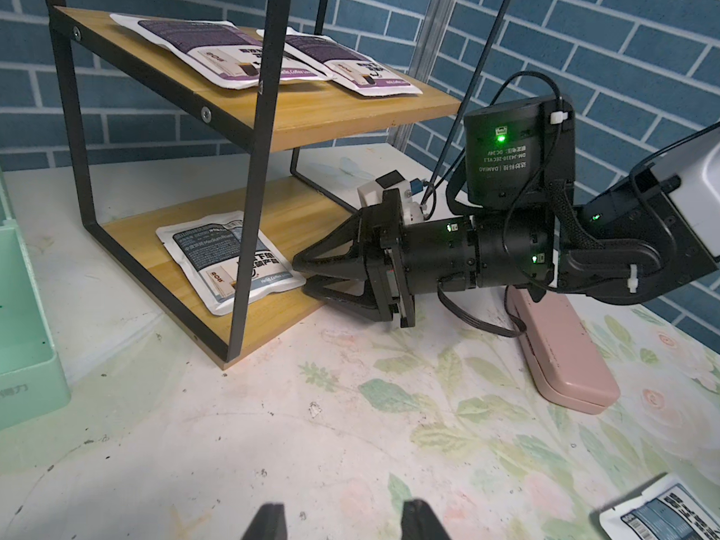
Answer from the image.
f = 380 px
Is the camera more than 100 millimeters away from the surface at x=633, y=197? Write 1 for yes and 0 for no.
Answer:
1
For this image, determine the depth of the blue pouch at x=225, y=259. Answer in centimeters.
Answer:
That's 34.1 centimeters.
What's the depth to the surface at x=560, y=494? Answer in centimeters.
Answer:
About 29.0 centimeters.
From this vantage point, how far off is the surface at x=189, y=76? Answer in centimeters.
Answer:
Somewhere near 21.0 centimeters.
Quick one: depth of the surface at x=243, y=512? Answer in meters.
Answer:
0.212 meters or so.
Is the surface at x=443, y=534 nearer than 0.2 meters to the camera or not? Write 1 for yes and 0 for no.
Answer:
1
